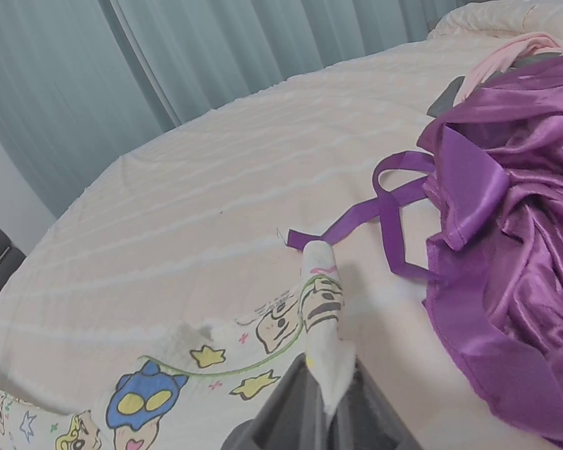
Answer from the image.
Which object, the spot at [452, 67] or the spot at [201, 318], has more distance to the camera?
the spot at [452, 67]
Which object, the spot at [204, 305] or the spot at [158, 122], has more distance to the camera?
the spot at [158, 122]
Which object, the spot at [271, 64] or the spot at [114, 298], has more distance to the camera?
the spot at [271, 64]
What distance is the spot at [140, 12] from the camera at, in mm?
971 mm
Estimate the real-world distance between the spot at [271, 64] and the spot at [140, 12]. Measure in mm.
716 mm
